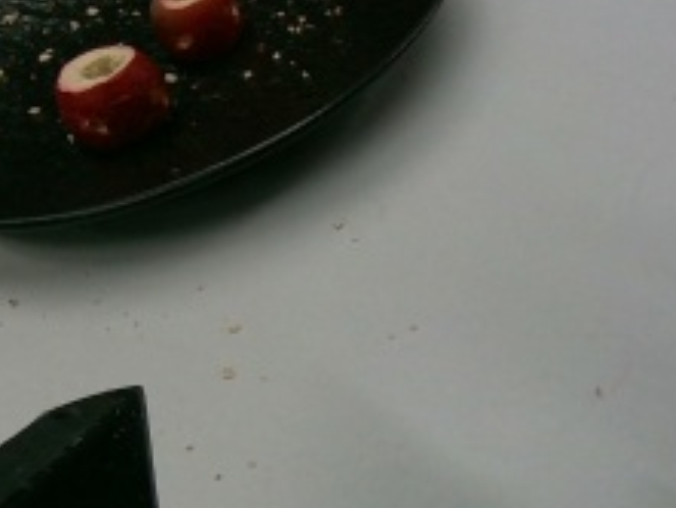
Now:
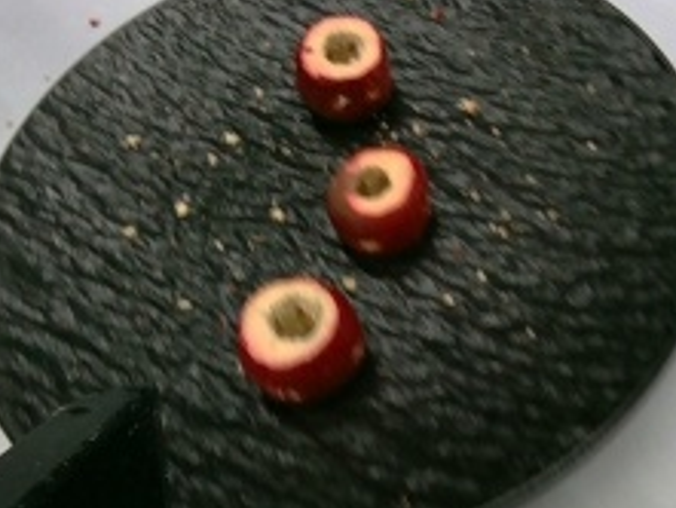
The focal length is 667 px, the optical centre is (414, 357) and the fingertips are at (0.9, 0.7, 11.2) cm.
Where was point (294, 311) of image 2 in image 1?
[102, 63]
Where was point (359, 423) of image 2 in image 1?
[157, 150]
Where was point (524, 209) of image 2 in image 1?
[318, 14]
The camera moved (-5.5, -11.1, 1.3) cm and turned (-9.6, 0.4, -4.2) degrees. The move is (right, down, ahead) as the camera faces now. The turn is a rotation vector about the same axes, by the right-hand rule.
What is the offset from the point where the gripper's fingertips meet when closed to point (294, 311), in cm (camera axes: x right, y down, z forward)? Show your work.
In image 1: (102, 63)
Lens distortion: small
Corrected for the turn = (102, 63) rotated by (9.6, -0.4, 4.2) degrees = (94, -110)
Shift in y = -110 − 311 = -421 px
Pixels from centre = -110 − 357 = -467 px
Depth = (focal length × move down − pixels from centre × move ahead) ÷ shift = (667 × (-11.1) − (-467) × 1.3) ÷ (-421) = (-7403.7 − (-607.1)) ÷ (-421) = -6796.6 ÷ (-421) = 16.1 cm
Right of the camera = (x − centre x) × depth ÷ focal length = (294 − 414) × 16.1 ÷ 667 = -2.9 cm
Down from the camera = (y − centre y) × depth ÷ focal length = (311 − 357) × 16.1 ÷ 667 = -1.1 cm
From the fingertips = (right, down, depth) − fingertips = (-2.9, -1.1, 16.1) − (0.9, 0.7, 11.2) = (-3.8, -1.8, 4.9) cm
Between the fingers? no
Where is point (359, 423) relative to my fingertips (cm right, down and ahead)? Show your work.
In image 1: (157, 150)
Lens distortion: small
Corrected for the turn = (157, 150) rotated by (9.6, -0.4, 4.2) degrees = (154, -2)
Shift in y = -2 − 423 = -425 px
Pixels from centre = -2 − 357 = -359 px
Depth = (focal length × move down − pixels from centre × move ahead) ÷ shift = (667 × (-11.1) − (-359) × 1.3) ÷ (-425) = (-7403.7 − (-466.7)) ÷ (-425) = -6937 ÷ (-425) = 16.3 cm
Right of the camera = (x − centre x) × depth ÷ focal length = (359 − 414) × 16.3 ÷ 667 = -1.3 cm
Down from the camera = (y − centre y) × depth ÷ focal length = (423 − 357) × 16.3 ÷ 667 = 1.6 cm
From the fingertips = (right, down, depth) − fingertips = (-1.3, 1.6, 16.3) − (0.9, 0.7, 11.2) = (-2.2, 0.9, 5.1) cm
Between the fingers? no
